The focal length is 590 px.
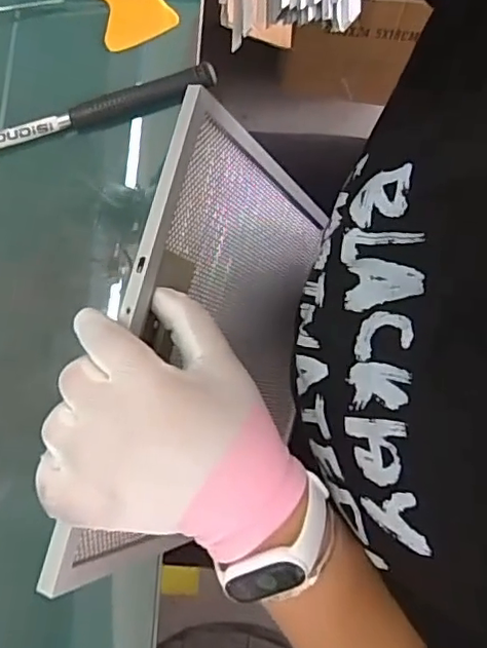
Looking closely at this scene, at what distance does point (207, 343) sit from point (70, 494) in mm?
99

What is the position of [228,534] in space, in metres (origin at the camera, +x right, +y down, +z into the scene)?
(-0.008, 0.103, 0.329)

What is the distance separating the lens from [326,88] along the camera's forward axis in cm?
99.6

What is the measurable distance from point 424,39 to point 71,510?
294 millimetres

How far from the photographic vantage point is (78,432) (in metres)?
0.305

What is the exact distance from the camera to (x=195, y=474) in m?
0.313

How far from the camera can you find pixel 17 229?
3.449 feet

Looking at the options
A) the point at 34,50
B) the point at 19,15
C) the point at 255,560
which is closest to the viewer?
the point at 255,560

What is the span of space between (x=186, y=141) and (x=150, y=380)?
14.3cm

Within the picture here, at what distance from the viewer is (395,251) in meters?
0.307

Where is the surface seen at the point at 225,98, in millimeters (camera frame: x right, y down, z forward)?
(-39, -501, 1230)

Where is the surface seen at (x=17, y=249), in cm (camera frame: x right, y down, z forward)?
(-41.9, -14.1, 107.5)

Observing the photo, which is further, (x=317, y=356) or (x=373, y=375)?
(x=317, y=356)

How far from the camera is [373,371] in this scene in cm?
31.3

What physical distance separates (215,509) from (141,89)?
1.147ft

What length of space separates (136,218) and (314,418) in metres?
0.680

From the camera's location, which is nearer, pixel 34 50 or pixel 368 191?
pixel 368 191

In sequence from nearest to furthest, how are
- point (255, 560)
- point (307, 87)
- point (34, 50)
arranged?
point (255, 560) → point (34, 50) → point (307, 87)

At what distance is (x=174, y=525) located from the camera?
1.060 ft

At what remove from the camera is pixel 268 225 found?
0.459 metres

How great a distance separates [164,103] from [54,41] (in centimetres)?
52.4

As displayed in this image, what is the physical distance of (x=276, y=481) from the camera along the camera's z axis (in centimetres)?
33.5

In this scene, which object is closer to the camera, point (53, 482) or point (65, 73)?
point (53, 482)
